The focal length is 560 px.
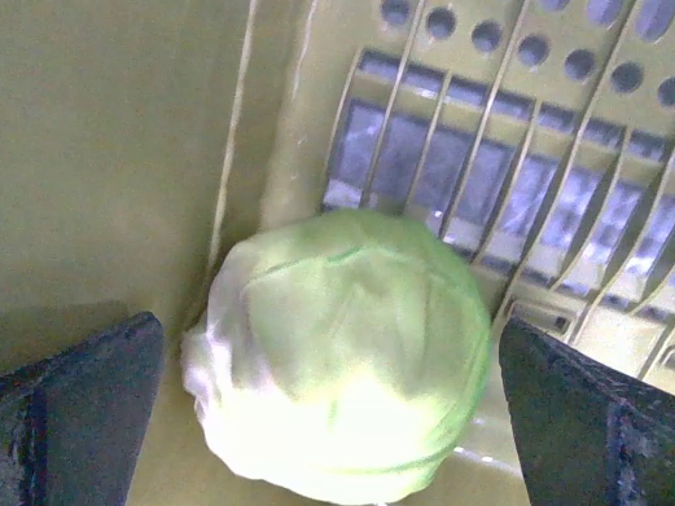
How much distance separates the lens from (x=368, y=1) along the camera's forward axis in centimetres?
18.7

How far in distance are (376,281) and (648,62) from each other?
0.386 feet

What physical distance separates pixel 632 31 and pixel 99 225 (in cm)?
16.9

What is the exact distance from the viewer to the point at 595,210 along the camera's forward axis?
20.0 cm

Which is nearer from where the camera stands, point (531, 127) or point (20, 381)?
point (20, 381)

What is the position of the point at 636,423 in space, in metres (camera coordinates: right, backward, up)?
(0.042, -0.076, -0.024)

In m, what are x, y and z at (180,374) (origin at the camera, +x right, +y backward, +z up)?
(-0.047, -0.170, -0.037)

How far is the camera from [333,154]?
0.211 meters

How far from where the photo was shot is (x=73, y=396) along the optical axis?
10.2cm

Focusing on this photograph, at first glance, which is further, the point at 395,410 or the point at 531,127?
the point at 531,127

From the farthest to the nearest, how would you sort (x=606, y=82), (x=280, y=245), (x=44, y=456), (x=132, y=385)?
(x=606, y=82) → (x=280, y=245) → (x=132, y=385) → (x=44, y=456)

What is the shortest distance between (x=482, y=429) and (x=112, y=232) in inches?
7.13

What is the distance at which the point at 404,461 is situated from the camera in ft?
0.501

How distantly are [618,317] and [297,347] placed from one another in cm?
13.8

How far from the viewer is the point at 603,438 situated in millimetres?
85

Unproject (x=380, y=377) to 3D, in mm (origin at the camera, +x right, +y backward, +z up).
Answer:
(11, -145, -32)

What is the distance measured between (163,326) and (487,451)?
156 millimetres

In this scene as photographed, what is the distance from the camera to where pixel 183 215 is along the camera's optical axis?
155 mm

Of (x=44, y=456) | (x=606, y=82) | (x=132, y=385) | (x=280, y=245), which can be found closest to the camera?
(x=44, y=456)

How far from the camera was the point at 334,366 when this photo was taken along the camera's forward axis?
0.145 meters

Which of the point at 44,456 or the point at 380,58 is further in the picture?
the point at 380,58

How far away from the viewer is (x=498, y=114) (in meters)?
0.194

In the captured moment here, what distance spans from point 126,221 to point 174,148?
2.3 cm
